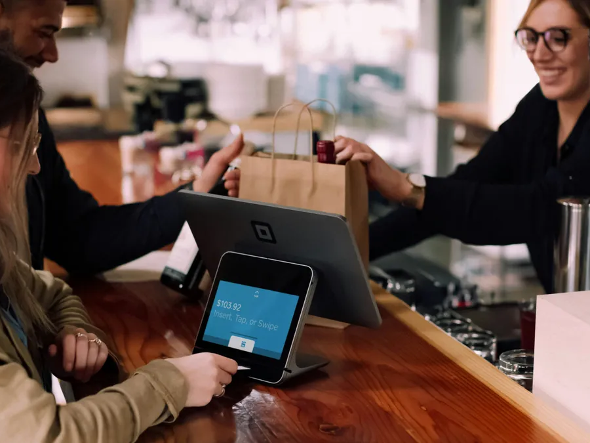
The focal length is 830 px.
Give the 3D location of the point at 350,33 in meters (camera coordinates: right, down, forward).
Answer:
(0.41, -1.41, 6.22)

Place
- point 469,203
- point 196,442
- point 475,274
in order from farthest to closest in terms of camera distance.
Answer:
1. point 475,274
2. point 469,203
3. point 196,442

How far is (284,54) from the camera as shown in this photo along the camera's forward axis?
6481mm

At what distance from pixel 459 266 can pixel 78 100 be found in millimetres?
3090

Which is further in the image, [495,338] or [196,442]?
[495,338]

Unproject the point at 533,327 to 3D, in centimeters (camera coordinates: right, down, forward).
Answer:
(49, 22, 172)

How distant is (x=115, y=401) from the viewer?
1.05m

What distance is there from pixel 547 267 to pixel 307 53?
456 centimetres

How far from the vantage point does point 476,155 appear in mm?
2400

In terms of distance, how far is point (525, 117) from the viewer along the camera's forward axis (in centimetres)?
227

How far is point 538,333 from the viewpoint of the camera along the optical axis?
1190 millimetres

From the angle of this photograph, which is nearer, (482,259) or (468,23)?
(482,259)

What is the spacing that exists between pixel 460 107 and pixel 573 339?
171 inches

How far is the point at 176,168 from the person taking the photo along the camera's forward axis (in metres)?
3.35

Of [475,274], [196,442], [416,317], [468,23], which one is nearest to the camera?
[196,442]

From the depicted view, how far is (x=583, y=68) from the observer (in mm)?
1991

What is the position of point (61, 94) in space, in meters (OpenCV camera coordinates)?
(-1.71, -0.93, 6.01)

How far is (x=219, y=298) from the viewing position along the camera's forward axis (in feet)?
4.42

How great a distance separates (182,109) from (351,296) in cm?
346

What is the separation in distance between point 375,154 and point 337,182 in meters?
0.26

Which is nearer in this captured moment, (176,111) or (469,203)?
(469,203)

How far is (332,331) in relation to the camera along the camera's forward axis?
1523 mm

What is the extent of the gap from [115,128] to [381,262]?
3.02 meters
